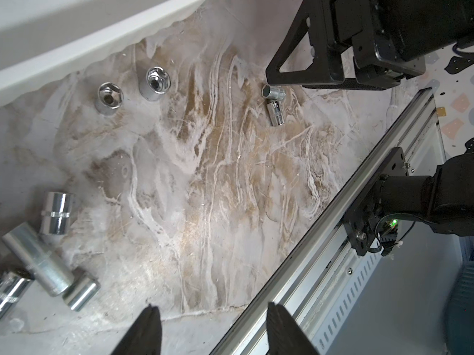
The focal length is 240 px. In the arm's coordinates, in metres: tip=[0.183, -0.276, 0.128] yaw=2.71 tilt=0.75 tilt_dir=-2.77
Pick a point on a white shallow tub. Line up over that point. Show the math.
White shallow tub: pixel (24, 31)
Going straight down, the gripper lands at: (135, 254)
Offset right in the image ≈ -0.073 m
Offset up in the image ≈ 0.142 m
Image right, in the arm's axes = (cos(yaw), sin(yaw)) = (cos(2.71), sin(2.71)) = (-0.908, 0.418)
Image up, in the arm's axes = (-sin(yaw), cos(yaw)) = (-0.418, -0.908)
Move = offset right · image right + offset up · image up = -0.073 · (-0.908, 0.418) + 0.142 · (-0.418, -0.908) = (0.007, -0.159) m
Goal = tip + move = (0.183, -0.276) + (0.007, -0.159) = (0.190, -0.435) m
Length of the move = √(0.007² + (-0.159)²) = 0.159 m
Lined up to begin with (within 0.02 m)? 0.159 ≥ 0.02, so no
